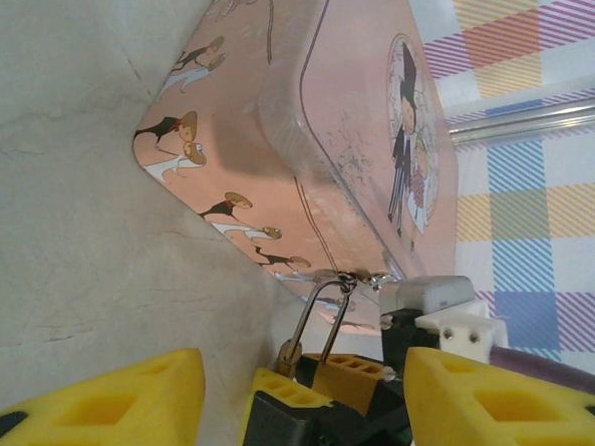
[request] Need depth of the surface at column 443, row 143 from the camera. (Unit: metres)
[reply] 0.321 m
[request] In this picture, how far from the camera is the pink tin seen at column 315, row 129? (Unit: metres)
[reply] 0.135 m
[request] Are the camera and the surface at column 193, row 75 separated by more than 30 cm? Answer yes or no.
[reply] no
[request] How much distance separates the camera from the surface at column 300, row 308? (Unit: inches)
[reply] 10.9 in
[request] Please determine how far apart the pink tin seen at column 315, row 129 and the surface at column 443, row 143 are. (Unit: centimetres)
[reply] 22.1 cm
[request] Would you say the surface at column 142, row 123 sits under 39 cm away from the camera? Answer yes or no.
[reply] yes
